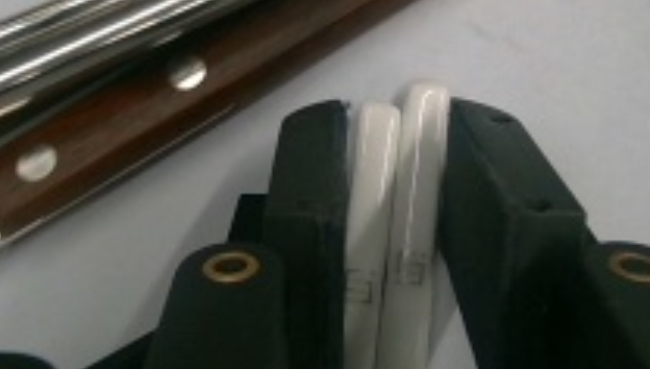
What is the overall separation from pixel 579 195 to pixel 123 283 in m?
0.076

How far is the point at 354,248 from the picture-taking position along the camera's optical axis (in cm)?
9.3

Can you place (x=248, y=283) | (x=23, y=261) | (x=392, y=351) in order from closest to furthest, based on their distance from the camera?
(x=248, y=283), (x=392, y=351), (x=23, y=261)

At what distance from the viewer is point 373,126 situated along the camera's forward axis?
0.097 metres

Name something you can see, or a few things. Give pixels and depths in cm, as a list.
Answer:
- wooden-handled utensil (220, 60): 10.9 cm

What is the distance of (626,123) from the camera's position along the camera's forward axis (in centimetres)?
11.8

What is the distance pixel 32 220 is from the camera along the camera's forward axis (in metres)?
0.105

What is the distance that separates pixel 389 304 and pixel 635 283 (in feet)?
0.112

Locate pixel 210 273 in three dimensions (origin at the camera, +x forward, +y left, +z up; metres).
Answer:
(0.068, 0.011, -0.009)

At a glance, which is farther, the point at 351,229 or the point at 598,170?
the point at 598,170

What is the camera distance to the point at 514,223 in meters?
0.071

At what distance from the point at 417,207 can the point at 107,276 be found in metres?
0.051

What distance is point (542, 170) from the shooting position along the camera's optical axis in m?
0.079

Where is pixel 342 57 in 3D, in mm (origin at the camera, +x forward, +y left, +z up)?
(121, -3, 23)

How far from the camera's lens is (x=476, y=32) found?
0.403 feet

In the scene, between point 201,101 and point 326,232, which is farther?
point 201,101

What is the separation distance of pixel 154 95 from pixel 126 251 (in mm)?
25

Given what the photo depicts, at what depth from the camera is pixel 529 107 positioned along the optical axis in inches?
4.68
